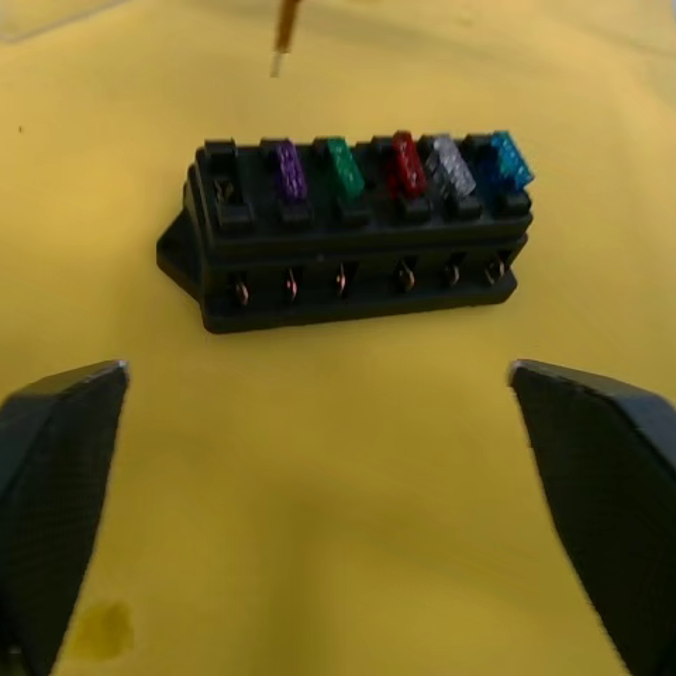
Prompt: depth from camera for the black fuse box located at (371,245)
Answer in a sentence.
Response: The camera sees the black fuse box located at (371,245) at a depth of 14.3 centimetres.

Prompt: depth from camera for the tiny purple fuse located at (292,182)
Answer in a sentence.
Response: The tiny purple fuse located at (292,182) appears at a camera distance of 13.7 centimetres.

Prompt: What width must the gripper clear to close on the black fuse box located at (371,245)? Answer in a sentence.
Response: To grasp the black fuse box located at (371,245), the gripper must open about 4.8 centimetres.

Prompt: What's the overall length of the black fuse box located at (371,245)? Answer in a sentence.
Response: The longest side of the black fuse box located at (371,245) is approximately 10.3 centimetres.

